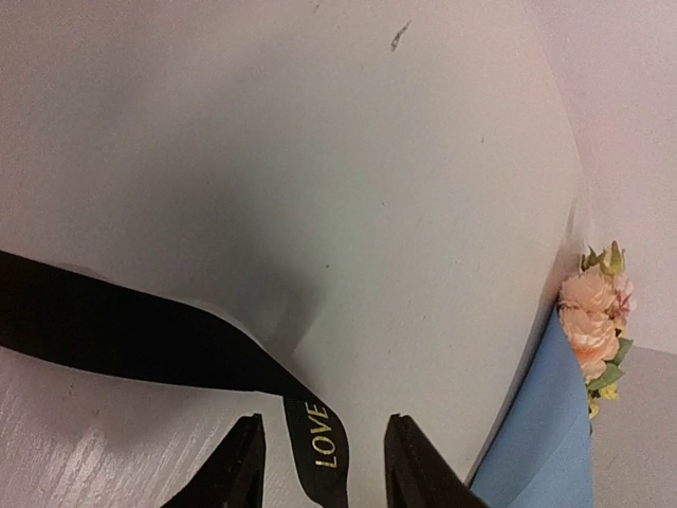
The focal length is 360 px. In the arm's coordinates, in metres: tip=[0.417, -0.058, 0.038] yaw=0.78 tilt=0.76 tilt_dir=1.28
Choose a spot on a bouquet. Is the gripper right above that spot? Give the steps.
Bouquet: pixel (596, 306)
Spot straight below the gripper: (268, 386)
Offset right in the picture ≈ 0.289 m
Offset up in the picture ≈ -0.020 m (as if seen from straight overhead; perspective puts the point's pixel above the landing spot)
Picture right, in the arm's axes = (cos(yaw), sin(yaw)) = (cos(0.78), sin(0.78)) = (0.711, 0.703)
Picture up, in the arm's axes = (-sin(yaw), cos(yaw)) = (-0.703, 0.711)
Move = offset right × picture right + offset up × picture up = 0.289 × (0.711, 0.703) + (-0.020) × (-0.703, 0.711) = (0.220, 0.189) m
New position = tip + move = (0.417, -0.058) + (0.220, 0.189) = (0.637, 0.131) m
Distance to move = √(0.220² + 0.189²) = 0.290 m
Lined up (within 0.02 m)? 0.290 ≥ 0.02, so no
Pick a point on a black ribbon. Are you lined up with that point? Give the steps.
Black ribbon: pixel (67, 318)
Spot straight below the gripper: (268, 386)
Offset right in the picture ≈ -0.062 m
Offset up in the picture ≈ 0.035 m
Picture right, in the arm's axes = (cos(yaw), sin(yaw)) = (cos(0.78), sin(0.78)) = (0.711, 0.703)
Picture up, in the arm's axes = (-sin(yaw), cos(yaw)) = (-0.703, 0.711)
Move = offset right × picture right + offset up × picture up = -0.062 × (0.711, 0.703) + 0.035 × (-0.703, 0.711) = (-0.069, -0.019) m
New position = tip + move = (0.417, -0.058) + (-0.069, -0.019) = (0.348, -0.077) m
Distance to move = √((-0.069)² + (-0.019)²) = 0.072 m
Lined up (within 0.02 m)? 0.072 ≥ 0.02, so no
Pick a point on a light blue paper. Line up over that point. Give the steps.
Light blue paper: pixel (534, 466)
Spot straight below the gripper: (268, 386)
Offset right in the picture ≈ 0.203 m
Offset up in the picture ≈ -0.142 m
Picture right, in the arm's axes = (cos(yaw), sin(yaw)) = (cos(0.78), sin(0.78)) = (0.711, 0.703)
Picture up, in the arm's axes = (-sin(yaw), cos(yaw)) = (-0.703, 0.711)
Move = offset right × picture right + offset up × picture up = 0.203 × (0.711, 0.703) + (-0.142) × (-0.703, 0.711) = (0.244, 0.042) m
New position = tip + move = (0.417, -0.058) + (0.244, 0.042) = (0.661, -0.016) m
Distance to move = √(0.244² + 0.042²) = 0.248 m
Already lined up (within 0.02 m)? 0.248 ≥ 0.02, so no
